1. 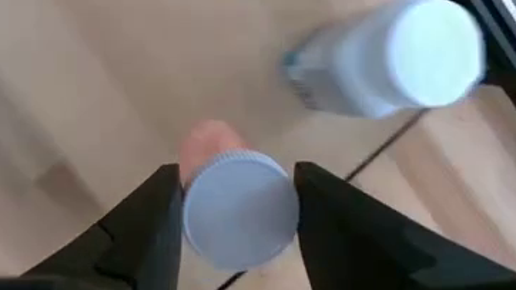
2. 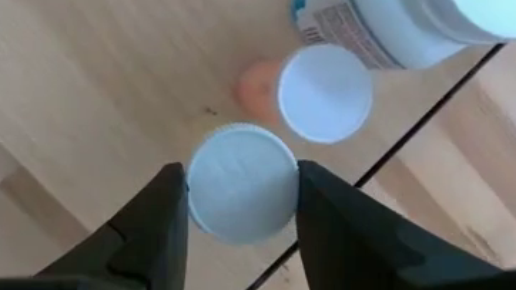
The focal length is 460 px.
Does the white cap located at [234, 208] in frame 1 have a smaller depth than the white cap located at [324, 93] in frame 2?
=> yes
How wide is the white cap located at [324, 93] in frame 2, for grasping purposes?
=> 26 mm
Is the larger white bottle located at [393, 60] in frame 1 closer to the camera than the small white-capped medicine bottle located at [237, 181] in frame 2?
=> no
